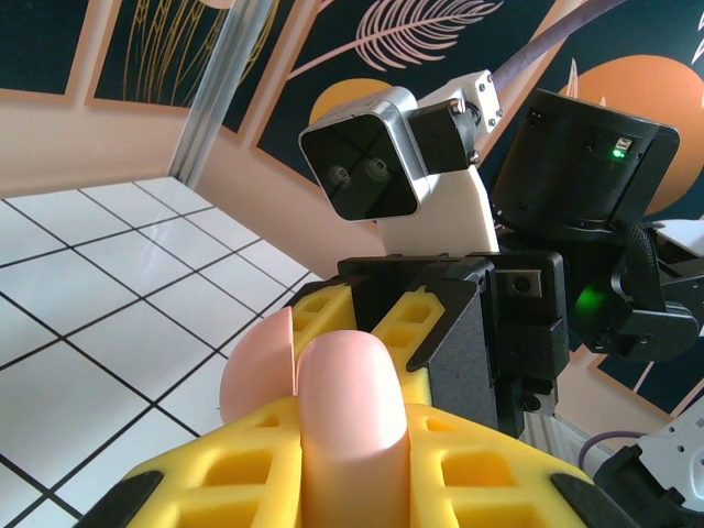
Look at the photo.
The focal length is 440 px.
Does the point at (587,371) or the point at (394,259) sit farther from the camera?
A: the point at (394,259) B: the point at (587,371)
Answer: B
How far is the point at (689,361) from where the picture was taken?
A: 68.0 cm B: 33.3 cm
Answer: A
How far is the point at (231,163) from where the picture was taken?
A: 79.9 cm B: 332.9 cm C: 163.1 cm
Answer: A
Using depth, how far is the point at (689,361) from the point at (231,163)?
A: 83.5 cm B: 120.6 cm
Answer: A
